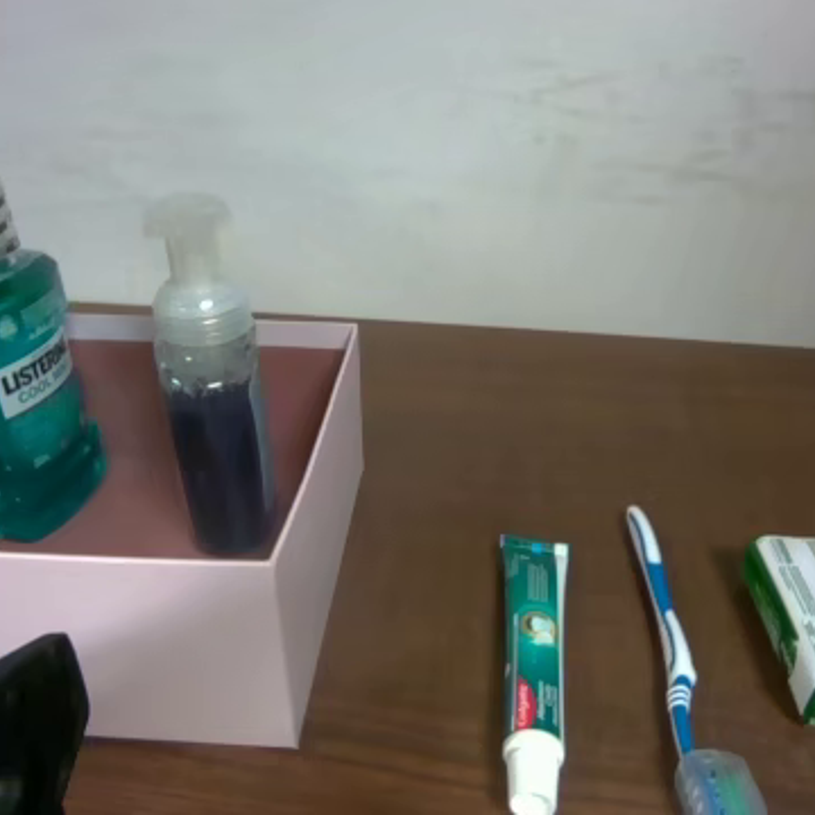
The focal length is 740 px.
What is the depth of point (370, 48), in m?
0.543
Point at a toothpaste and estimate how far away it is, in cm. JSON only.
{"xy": [535, 562], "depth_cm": 35.3}
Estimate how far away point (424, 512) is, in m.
0.407
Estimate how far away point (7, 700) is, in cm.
7.9
